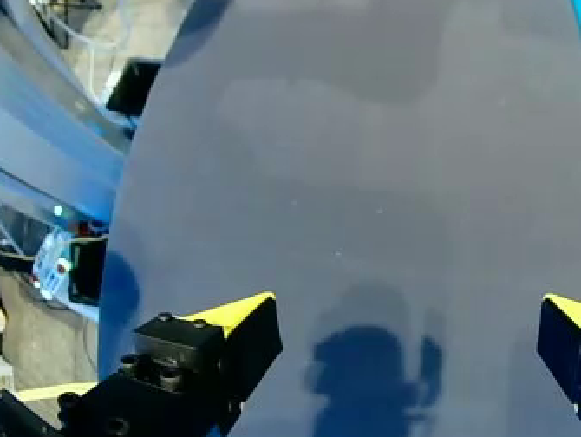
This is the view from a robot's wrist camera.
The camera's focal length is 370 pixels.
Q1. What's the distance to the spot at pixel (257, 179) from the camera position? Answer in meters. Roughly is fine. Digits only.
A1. 0.43

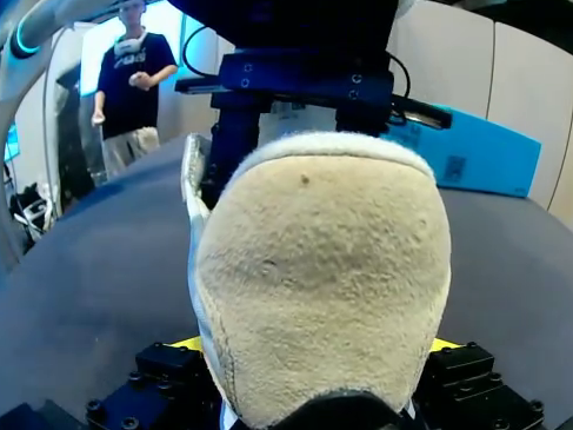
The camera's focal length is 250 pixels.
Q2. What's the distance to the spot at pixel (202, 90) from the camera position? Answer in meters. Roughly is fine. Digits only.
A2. 0.11

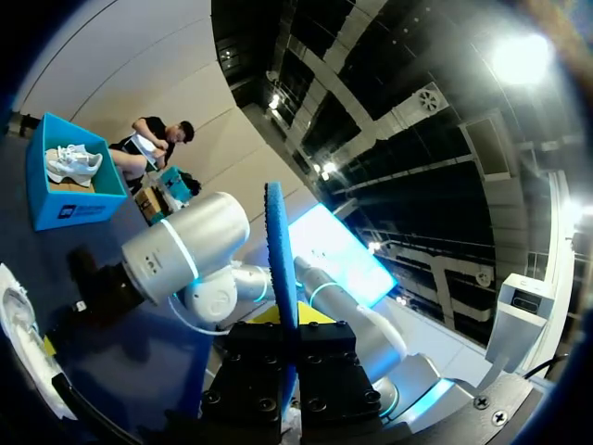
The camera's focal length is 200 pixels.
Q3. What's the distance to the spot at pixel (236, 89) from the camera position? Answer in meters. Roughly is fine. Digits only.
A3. 5.35

